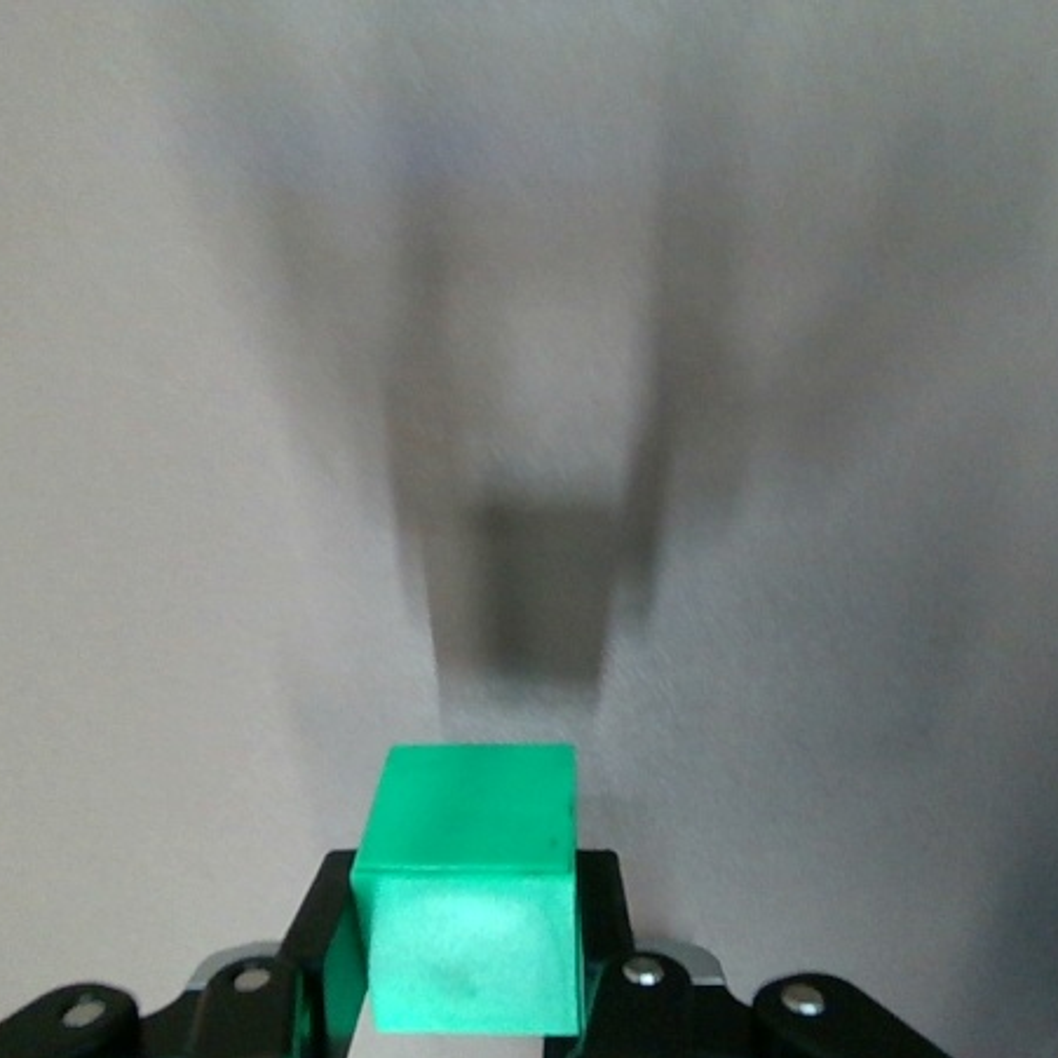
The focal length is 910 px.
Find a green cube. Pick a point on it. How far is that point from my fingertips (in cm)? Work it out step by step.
Where the fingertips would meet: pixel (471, 897), depth ≈ 16.4 cm
Green cube: pixel (465, 869), depth ≈ 14.2 cm
Forward = object depth − fingertip depth = 14.2 − 16.4 = -2.2 cm
Right of the fingertips ≈ 0.0 cm
Down from the fingertips ≈ -1.2 cm
Straight-line distance = √(forward² + right² + down²) = √((-2.2)² + 0.0² + (-1.2)²) = 2.5 cm
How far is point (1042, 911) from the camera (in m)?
0.225
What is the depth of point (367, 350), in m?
0.170
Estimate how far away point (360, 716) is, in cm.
21.2
